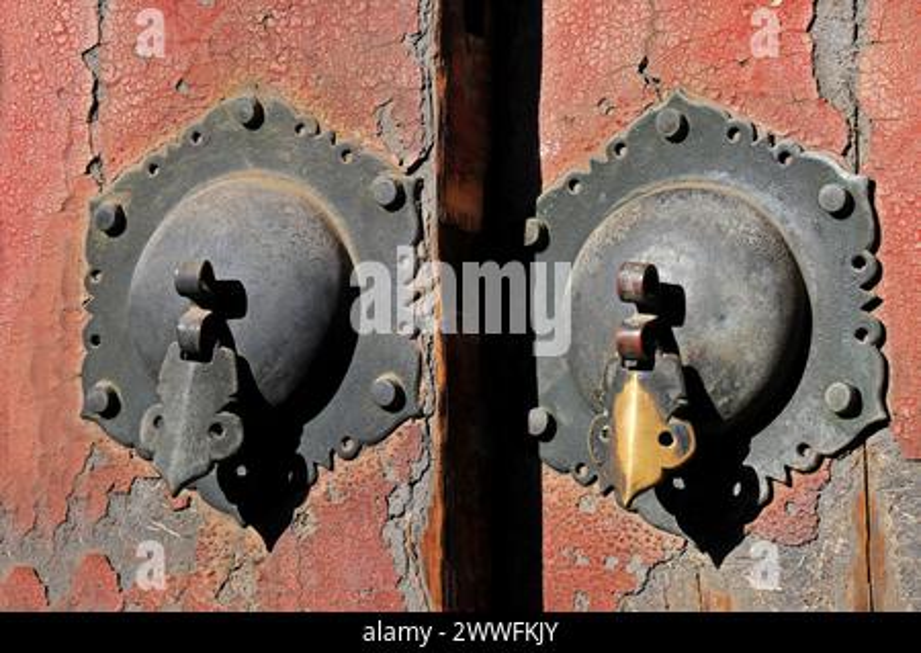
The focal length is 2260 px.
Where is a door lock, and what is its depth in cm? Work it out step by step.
Location: (707, 318)
Edge pixels: (686, 531), (723, 113)
Size in the image = sqrt((723 - 686)^2 + (531 - 113)^2) = 420 px
Real size ≈ 17.0 cm
Distance from the camera = focal length * real size / size in the image = 2260 * 17.0 / 420 = 91.5 cm
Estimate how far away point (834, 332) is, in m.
0.910
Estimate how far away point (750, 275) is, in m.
0.913
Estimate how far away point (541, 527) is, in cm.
96.6
